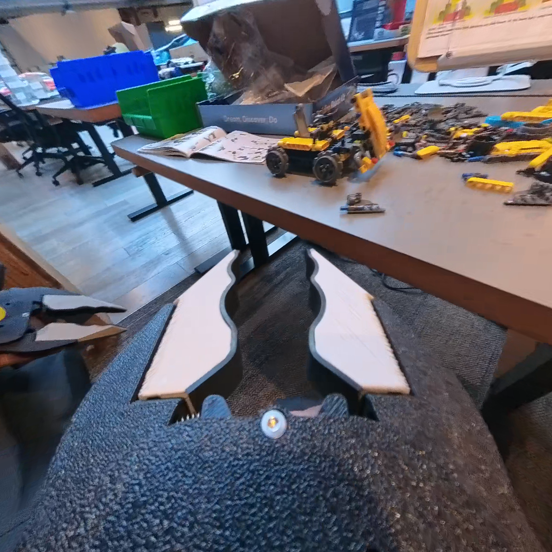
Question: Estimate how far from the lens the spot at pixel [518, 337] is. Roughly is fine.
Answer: 30in.

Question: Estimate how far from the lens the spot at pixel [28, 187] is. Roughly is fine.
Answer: 113in.

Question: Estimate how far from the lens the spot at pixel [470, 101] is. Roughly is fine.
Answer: 20in.

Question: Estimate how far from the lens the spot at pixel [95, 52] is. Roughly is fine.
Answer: 189in.

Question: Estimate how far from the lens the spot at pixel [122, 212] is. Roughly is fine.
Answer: 77in.

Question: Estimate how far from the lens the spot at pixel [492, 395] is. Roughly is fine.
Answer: 26in.

